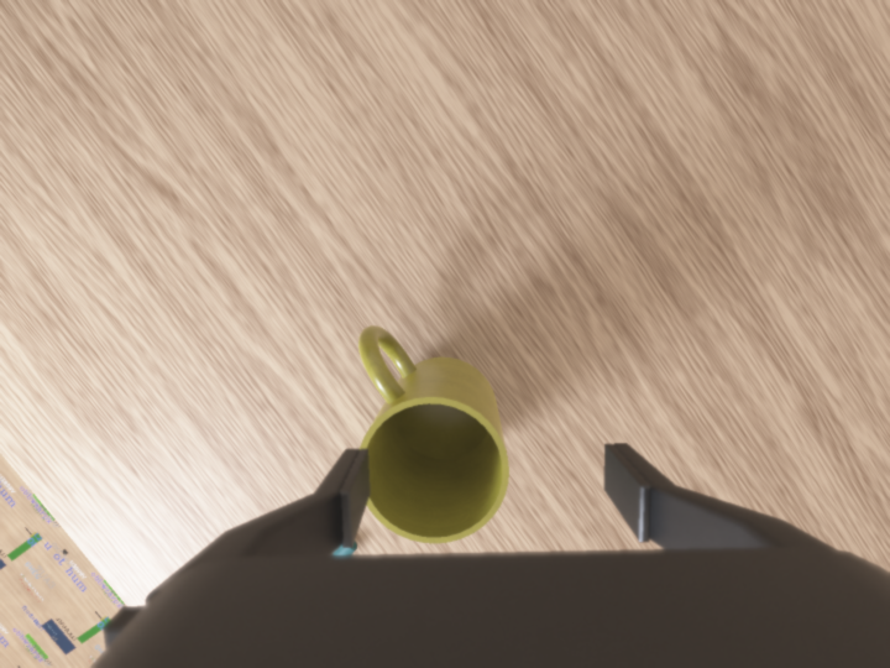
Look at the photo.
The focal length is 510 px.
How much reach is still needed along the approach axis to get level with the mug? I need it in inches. 6.8 inches
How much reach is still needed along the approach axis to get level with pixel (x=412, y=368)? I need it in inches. 5.9 inches
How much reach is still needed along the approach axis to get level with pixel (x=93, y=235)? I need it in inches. 7.3 inches
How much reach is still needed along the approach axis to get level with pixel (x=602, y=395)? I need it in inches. 6.8 inches
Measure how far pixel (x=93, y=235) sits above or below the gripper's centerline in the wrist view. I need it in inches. up 3.1 inches
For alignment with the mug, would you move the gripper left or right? left
